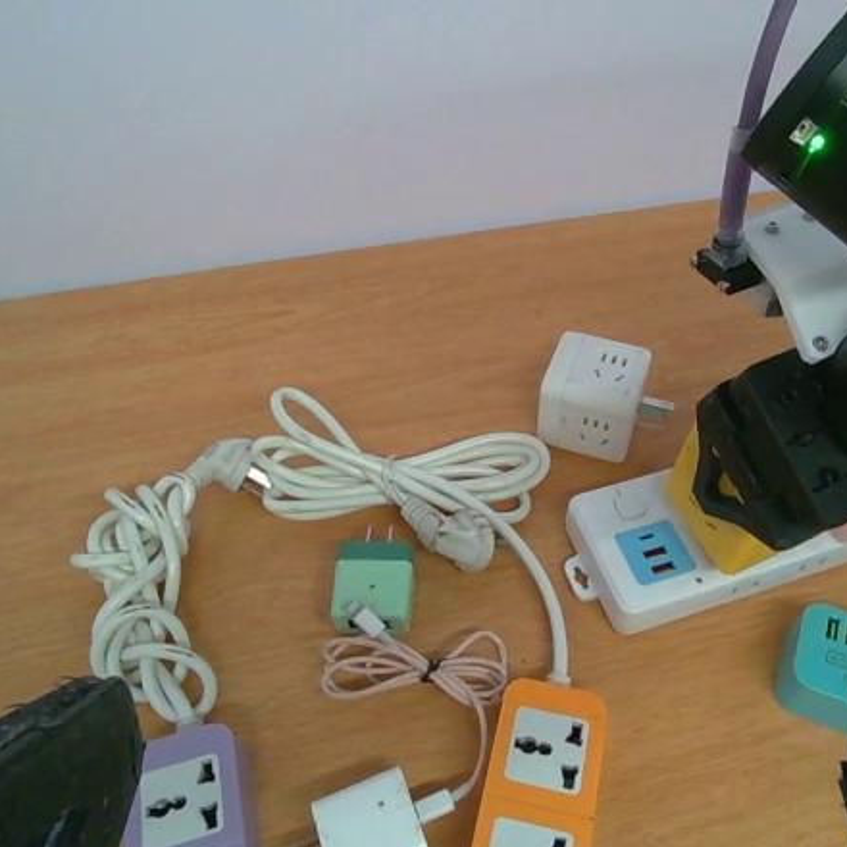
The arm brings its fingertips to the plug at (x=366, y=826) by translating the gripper fifty-three millimetres to the left, two hundred ten millimetres down and one hundred forty-seven millimetres forward.
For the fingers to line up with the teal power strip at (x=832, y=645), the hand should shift one hundred sixty-eight millimetres to the right.
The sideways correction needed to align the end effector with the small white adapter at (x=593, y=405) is fifty-nine millimetres to the right.
